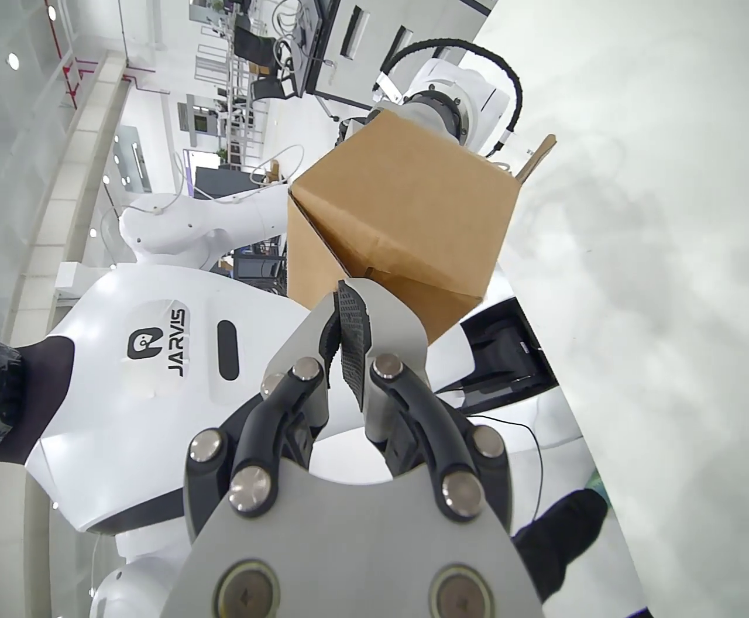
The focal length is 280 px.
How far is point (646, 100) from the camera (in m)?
0.306
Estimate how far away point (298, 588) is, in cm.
4.4
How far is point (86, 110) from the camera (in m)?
4.287
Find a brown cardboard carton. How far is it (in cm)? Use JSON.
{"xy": [399, 206], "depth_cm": 11.7}
